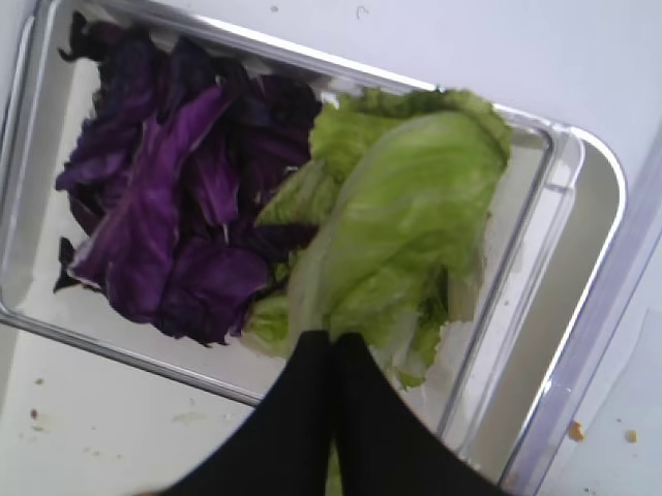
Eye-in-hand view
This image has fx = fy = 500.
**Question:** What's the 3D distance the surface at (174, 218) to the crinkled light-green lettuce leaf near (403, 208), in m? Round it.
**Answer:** roughly 0.13 m

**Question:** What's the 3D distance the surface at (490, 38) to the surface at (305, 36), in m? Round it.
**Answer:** roughly 0.08 m

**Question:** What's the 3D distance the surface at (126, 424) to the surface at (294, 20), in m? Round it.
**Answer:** roughly 0.21 m

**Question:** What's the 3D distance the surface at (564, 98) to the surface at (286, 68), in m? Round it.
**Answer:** roughly 0.12 m

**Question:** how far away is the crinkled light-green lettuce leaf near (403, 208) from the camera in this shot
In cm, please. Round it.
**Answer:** The camera is 11 cm from the crinkled light-green lettuce leaf near (403, 208).

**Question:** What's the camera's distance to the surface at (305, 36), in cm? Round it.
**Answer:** I'd say 22 cm.

